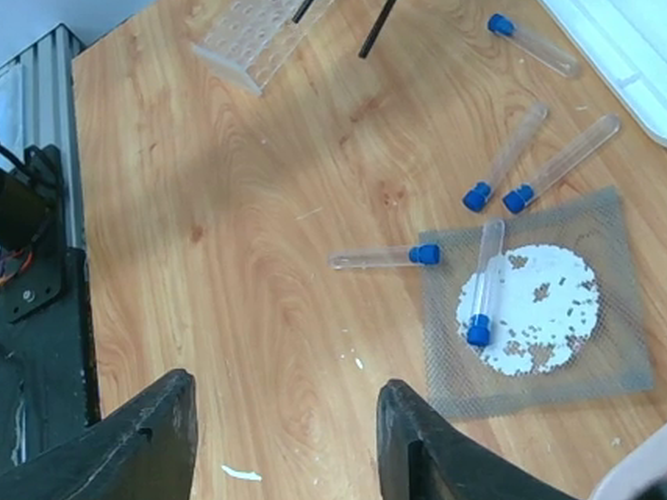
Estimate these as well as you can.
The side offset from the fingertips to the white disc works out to 14.0 cm to the right.
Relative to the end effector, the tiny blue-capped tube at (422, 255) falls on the right.
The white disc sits 38.6 cm from the camera.
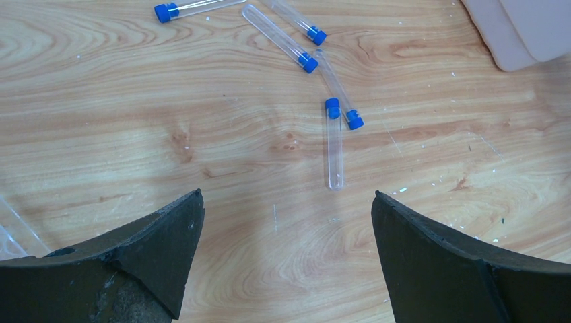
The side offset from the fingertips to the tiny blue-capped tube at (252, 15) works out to 3.5 cm to the left.
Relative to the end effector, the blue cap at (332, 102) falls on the right.
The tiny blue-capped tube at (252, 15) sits 27.0 cm from the camera.
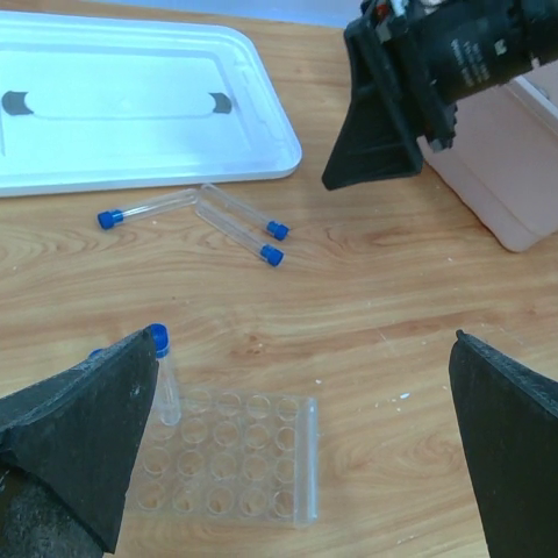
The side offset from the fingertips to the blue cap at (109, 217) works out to 15.3 cm to the left.
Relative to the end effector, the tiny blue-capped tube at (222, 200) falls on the left.
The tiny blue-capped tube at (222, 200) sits 44.0 cm from the camera.
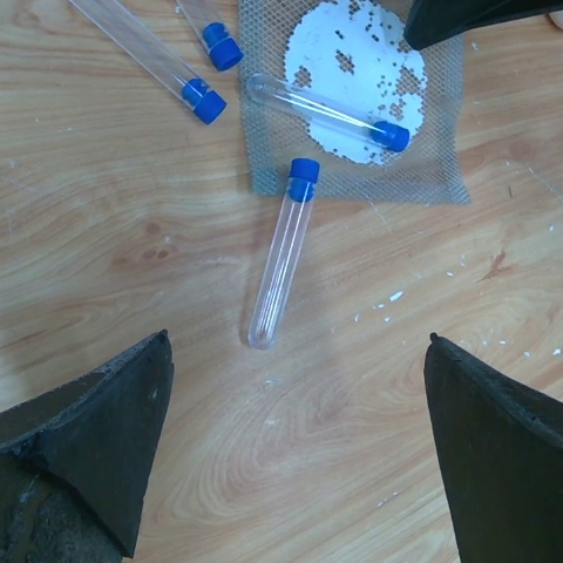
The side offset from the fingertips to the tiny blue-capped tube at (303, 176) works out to 0.1 cm to the right.
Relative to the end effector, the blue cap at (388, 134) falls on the right.
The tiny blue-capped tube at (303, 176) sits 22.0 cm from the camera.
